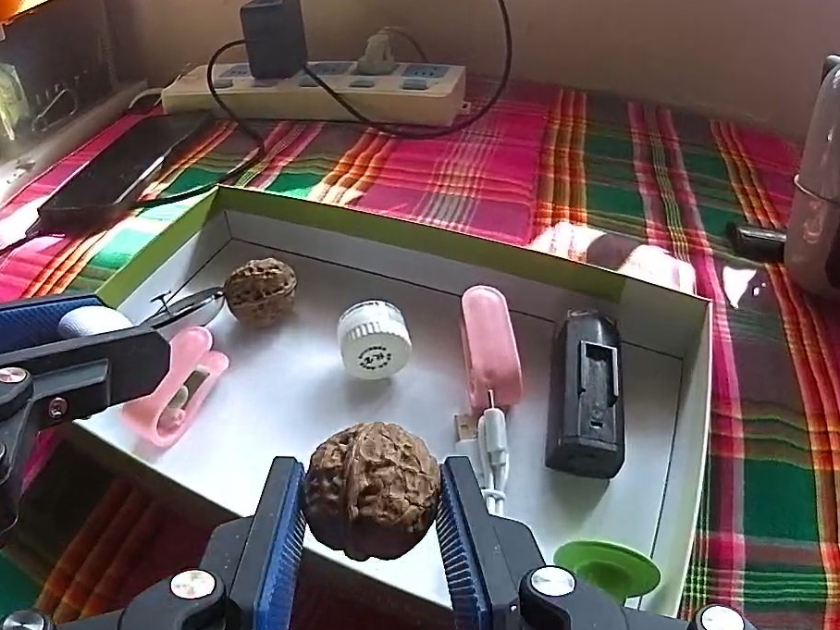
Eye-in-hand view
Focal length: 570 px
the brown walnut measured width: 0.027 metres
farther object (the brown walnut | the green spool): the green spool
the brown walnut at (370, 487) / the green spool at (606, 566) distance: 0.083 metres
